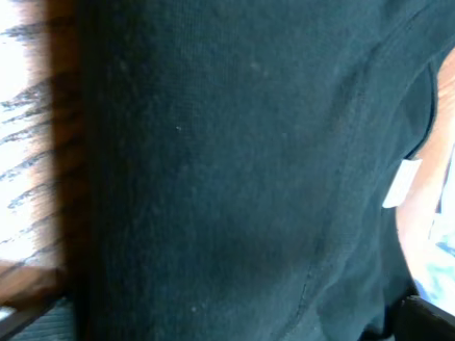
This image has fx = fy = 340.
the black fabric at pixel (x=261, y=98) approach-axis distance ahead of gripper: 0.03 meters
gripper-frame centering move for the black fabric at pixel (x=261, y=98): right 0.01 meters, up 0.05 meters
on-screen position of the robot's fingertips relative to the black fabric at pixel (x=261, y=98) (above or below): below
